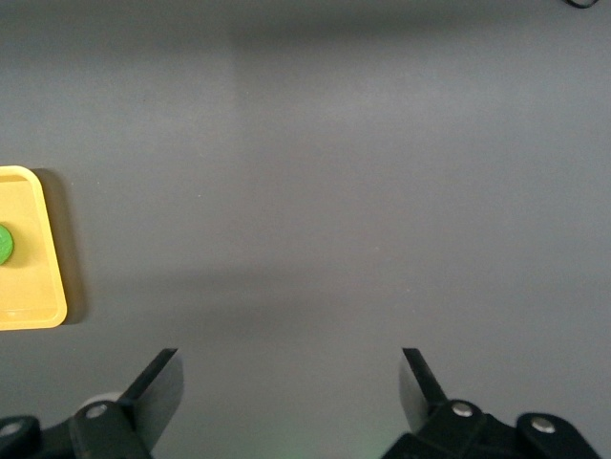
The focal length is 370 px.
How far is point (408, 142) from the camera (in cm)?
55.3
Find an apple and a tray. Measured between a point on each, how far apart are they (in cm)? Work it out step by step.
Apple: pixel (5, 246), depth ~ 59.0 cm
Tray: pixel (39, 277), depth ~ 61.9 cm
Offset in the image plane ~ 6.4 cm
Depth offset = 61.9 - 59.0 = 2.9 cm
Straight-line distance = sqrt(offset in the image plane**2 + depth offset**2) = sqrt(6.4**2 + 2.9**2) = 7.0 cm
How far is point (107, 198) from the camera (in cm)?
59.0
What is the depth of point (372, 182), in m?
0.57
